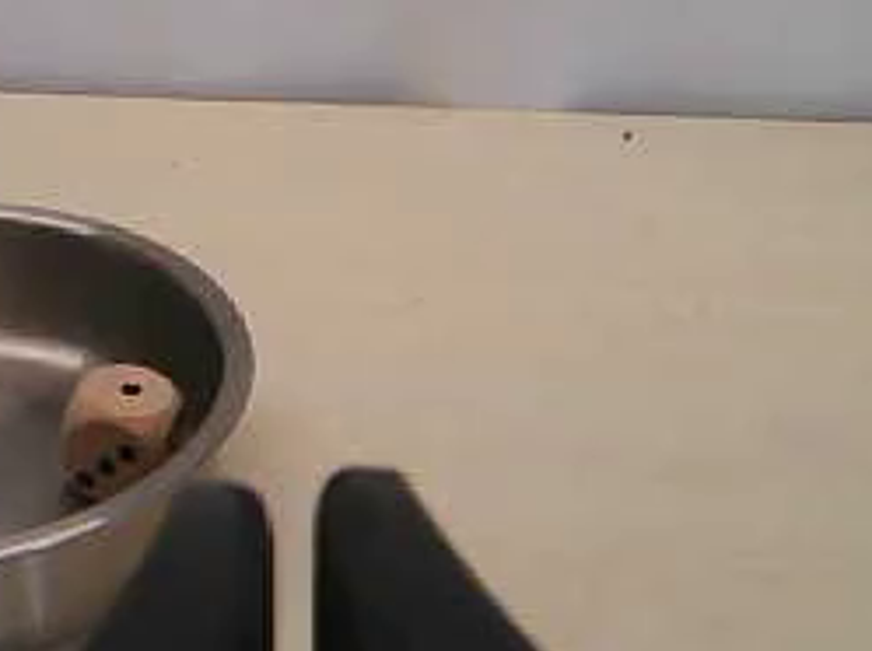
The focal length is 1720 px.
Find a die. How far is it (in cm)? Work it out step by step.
Pixel: (124, 411)
Opposite edges: (61, 434), (169, 434)
Apparent size = 169 - 61 = 108 px
Actual size ≈ 3.1 cm
Depth = focal length * actual size / apparent size = 1720 * 3.1 / 108 = 49.4 cm
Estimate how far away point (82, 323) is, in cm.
53.8
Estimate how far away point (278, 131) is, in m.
0.712
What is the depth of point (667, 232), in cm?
63.6
